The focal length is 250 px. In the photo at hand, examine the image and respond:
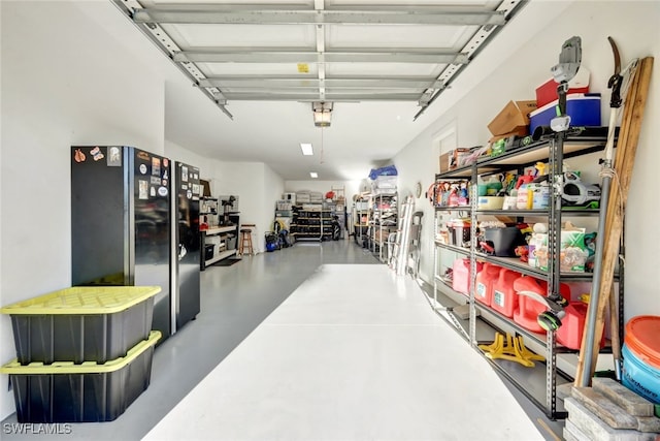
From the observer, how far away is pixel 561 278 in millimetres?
1501

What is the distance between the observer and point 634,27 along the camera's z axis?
1.46 meters

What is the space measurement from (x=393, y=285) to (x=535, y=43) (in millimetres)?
3325

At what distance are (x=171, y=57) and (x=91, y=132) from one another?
97 centimetres

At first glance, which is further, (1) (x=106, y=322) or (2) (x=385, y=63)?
(2) (x=385, y=63)

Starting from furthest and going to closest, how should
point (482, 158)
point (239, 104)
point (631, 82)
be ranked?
point (239, 104) > point (482, 158) > point (631, 82)

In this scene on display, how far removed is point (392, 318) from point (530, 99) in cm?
245

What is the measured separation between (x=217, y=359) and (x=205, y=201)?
5307 millimetres

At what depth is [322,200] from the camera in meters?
10.9

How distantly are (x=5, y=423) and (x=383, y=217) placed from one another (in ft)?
20.5

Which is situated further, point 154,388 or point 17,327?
point 154,388

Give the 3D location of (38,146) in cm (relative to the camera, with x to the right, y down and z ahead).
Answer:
(-187, -48, 163)

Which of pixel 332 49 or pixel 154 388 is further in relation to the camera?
pixel 332 49

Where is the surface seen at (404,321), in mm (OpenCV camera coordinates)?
(808, 1092, 2752)

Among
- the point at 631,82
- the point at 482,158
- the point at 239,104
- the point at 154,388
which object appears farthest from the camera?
the point at 239,104

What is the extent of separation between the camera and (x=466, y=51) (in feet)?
7.40

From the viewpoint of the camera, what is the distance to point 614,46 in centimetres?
148

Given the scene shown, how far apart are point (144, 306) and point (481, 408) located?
2226mm

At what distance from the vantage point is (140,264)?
2.05 meters

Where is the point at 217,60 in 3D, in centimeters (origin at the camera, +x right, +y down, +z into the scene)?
(-103, -146, 232)

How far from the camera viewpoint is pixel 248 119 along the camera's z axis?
162 inches

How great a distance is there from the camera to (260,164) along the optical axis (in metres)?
7.77

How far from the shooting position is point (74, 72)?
1882mm
